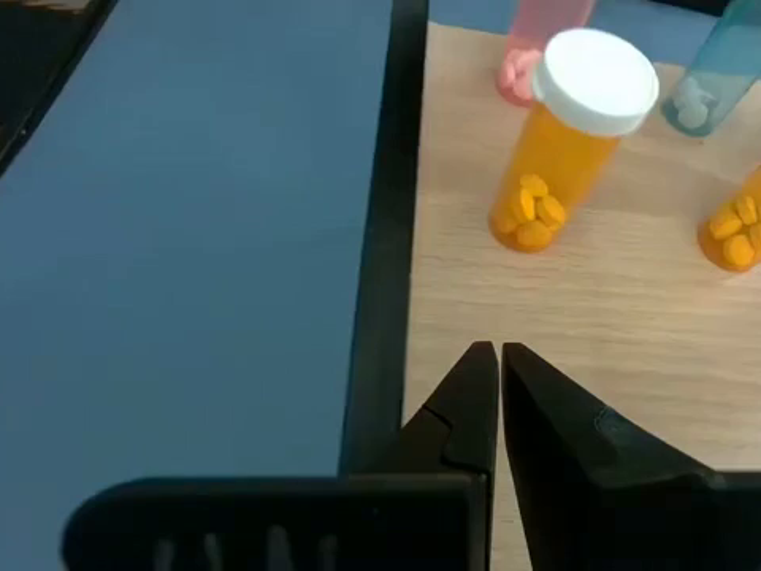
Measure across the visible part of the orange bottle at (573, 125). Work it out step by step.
True span ~ 6.3 cm
Endpoints: (513, 248), (618, 36)
Span in pixels = sqrt((618 - 513)**2 + (248 - 36)**2) = 237 px
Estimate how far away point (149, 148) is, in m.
0.320
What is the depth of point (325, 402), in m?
0.272
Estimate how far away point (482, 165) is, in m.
0.173
